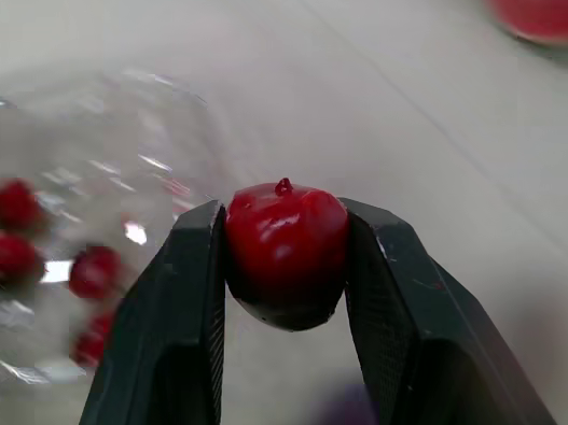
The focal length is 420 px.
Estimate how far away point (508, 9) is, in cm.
36.8
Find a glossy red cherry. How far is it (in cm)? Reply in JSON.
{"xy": [286, 228], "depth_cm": 7.8}
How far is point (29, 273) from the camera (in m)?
0.238
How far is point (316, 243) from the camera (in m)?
0.078
